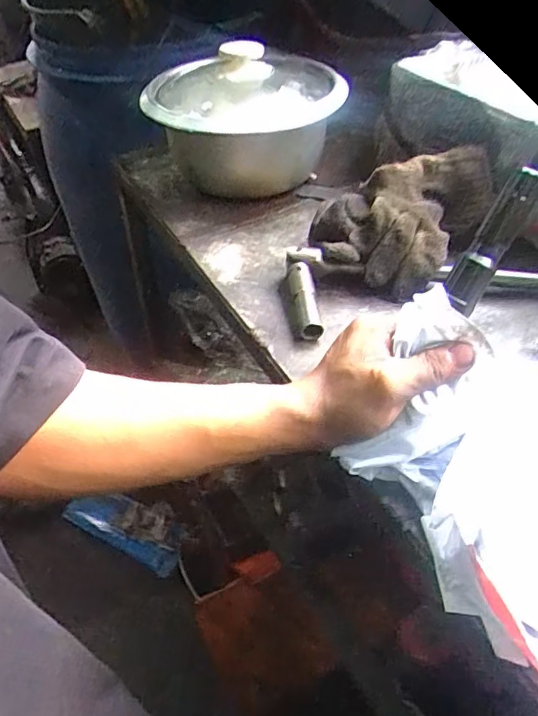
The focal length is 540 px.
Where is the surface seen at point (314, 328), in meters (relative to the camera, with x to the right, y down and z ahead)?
(0.038, -0.024, 0.441)

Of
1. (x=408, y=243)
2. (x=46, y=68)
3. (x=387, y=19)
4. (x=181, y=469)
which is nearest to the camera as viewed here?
(x=181, y=469)

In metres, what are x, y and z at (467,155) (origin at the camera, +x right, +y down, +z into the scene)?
(0.188, -0.191, 0.507)

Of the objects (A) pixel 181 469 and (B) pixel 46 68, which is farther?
(B) pixel 46 68

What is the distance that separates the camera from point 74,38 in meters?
0.969

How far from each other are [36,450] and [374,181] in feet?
1.232

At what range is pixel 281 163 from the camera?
58.6 centimetres

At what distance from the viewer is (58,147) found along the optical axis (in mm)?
1105

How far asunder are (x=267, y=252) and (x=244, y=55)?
22.1cm

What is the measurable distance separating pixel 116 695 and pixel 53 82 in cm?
104.9

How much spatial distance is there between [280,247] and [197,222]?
0.341 feet

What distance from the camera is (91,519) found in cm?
131.9

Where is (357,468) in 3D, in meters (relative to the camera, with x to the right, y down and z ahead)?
(0.056, 0.071, 0.342)

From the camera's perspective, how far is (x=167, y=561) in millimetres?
1233

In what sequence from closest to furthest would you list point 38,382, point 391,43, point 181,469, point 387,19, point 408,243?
1. point 38,382
2. point 181,469
3. point 408,243
4. point 387,19
5. point 391,43

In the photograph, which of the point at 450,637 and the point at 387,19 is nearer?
the point at 450,637

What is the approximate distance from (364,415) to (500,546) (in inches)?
5.12

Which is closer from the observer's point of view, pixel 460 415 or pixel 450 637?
pixel 460 415

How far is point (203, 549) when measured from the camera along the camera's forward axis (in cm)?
120.2

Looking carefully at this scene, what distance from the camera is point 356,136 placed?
2.104 feet

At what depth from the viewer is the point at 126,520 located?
4.293 feet

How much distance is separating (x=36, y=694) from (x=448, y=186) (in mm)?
502

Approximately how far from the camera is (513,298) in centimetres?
47.0
